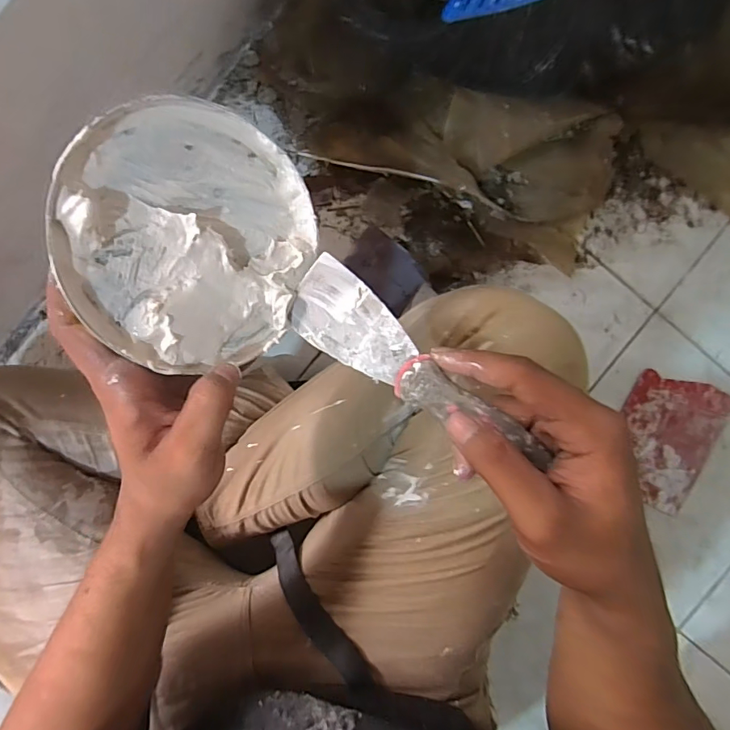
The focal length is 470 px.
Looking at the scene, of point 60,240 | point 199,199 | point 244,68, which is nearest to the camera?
point 60,240

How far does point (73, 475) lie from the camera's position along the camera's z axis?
0.410 meters

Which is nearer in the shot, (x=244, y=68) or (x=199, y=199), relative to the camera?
(x=199, y=199)

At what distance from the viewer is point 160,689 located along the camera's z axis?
400 millimetres

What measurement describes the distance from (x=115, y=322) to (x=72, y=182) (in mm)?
75

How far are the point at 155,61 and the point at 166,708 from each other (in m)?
0.612

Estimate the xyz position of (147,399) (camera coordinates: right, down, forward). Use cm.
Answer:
(-12.2, 1.9, 25.2)

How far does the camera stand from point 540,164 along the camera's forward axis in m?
0.632

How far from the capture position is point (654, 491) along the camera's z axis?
680 mm

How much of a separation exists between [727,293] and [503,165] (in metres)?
0.354

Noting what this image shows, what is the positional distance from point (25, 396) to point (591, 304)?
0.663 m

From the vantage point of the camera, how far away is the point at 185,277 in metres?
0.262

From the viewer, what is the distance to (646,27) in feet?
1.838

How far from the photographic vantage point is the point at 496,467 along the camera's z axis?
24.6 cm

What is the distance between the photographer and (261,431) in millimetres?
477

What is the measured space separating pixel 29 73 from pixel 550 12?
0.508 m

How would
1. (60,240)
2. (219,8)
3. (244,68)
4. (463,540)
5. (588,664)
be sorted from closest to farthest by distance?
(60,240), (588,664), (463,540), (219,8), (244,68)

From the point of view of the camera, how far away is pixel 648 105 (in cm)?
63.1

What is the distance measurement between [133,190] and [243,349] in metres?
0.110

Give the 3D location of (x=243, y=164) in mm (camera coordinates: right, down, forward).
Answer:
(-74, -120, 279)

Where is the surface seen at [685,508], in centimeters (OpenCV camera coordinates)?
(42.9, 19.6, 69.8)

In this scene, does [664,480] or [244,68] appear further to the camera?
[664,480]
